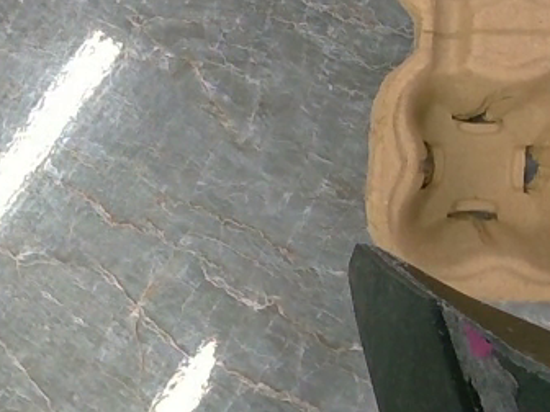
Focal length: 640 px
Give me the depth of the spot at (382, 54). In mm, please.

320 mm

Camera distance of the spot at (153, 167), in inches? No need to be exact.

13 in

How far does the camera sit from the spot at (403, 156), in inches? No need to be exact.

11 in

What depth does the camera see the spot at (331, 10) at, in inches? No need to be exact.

13 in

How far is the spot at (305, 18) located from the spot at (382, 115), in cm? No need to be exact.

8 cm

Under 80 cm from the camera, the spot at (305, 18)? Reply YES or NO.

YES

